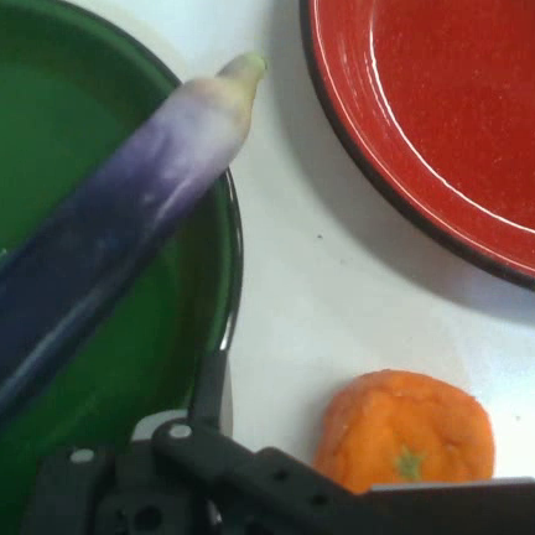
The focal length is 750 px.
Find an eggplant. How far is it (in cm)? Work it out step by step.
Location: (69, 300)
Edge pixels: (25, 244), (98, 321)
Apparent span = sqrt((98 - 25)^2 + (321 - 244)^2) = 106 px
Actual span: about 3.4 cm
Distance = focal length * actual span / apparent span = 750 * 3.4 / 106 = 24.1 cm
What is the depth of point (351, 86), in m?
0.288
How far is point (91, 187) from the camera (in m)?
0.241
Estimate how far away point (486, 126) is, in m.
0.301
